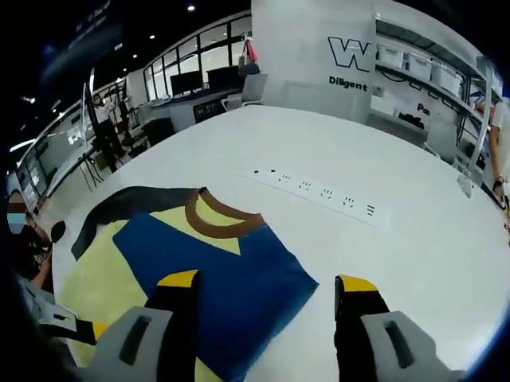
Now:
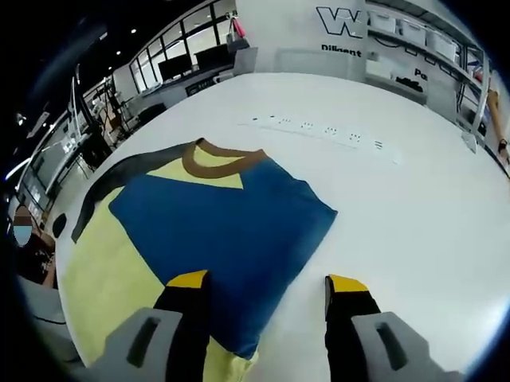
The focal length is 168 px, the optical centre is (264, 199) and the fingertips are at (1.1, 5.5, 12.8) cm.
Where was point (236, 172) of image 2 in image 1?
[235, 236]
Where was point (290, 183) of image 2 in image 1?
[282, 255]
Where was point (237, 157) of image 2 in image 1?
[236, 220]
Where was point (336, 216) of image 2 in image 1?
[317, 288]
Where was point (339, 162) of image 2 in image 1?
[328, 233]
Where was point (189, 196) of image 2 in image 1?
[191, 252]
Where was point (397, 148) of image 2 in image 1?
[388, 212]
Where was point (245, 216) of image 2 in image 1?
[239, 281]
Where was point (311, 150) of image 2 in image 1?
[305, 217]
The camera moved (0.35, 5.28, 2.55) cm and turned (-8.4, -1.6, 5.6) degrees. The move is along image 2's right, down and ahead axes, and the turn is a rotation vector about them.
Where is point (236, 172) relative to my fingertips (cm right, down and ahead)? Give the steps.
Same point in image 1: (235, 236)
Lens distortion: small
With the camera's turn undone = (235, 236) rotated by (8.4, 1.6, -5.6) degrees = (243, 213)
Parallax in y = 213 - 172 = 41 px
Pixels from centre = 213 - 199 = 14 px
Depth = (focal length · move down - pixels from centre · move ahead) / parallax = (168 · 5.28 - 14 · 2.55) / 41 = (887.04 - 35.7) / 41 = 851.34 / 41 = 20.8 cm
Right of the camera = (x - centre x) · depth / focal length = (236 - 264) · 20.8 / 168 = -3.5 cm
Down from the camera = (y - centre y) · depth / focal length = (172 - 199) · 20.8 / 168 = -3.3 cm
Offset = (right, down, depth) - fingertips = (-3.5, -3.3, 20.8) - (1.1, 5.5, 12.8) = (-4.6, -8.8, 8.0) cm
Between the fingers? no
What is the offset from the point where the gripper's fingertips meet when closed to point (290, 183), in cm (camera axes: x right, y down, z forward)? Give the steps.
Same point in image 1: (282, 255)
Lens distortion: small
With the camera's turn undone = (282, 255) rotated by (8.4, 1.6, -5.6) degrees = (290, 227)
Parallax in y = 227 - 183 = 44 px
Pixels from centre = 227 - 199 = 28 px
Depth = (focal length · move down - pixels from centre · move ahead) / parallax = (168 · 5.28 - 28 · 2.55) / 44 = (887.04 - 71.4) / 44 = 815.64 / 44 = 18.5 cm
Right of the camera = (x - centre x) · depth / focal length = (290 - 264) · 18.5 / 168 = 2.9 cm
Down from the camera = (y - centre y) · depth / focal length = (183 - 199) · 18.5 / 168 = -1.8 cm
Offset = (right, down, depth) - fingertips = (2.9, -1.8, 18.5) - (1.1, 5.5, 12.8) = (1.8, -7.3, 5.7) cm
Between the fingers? no
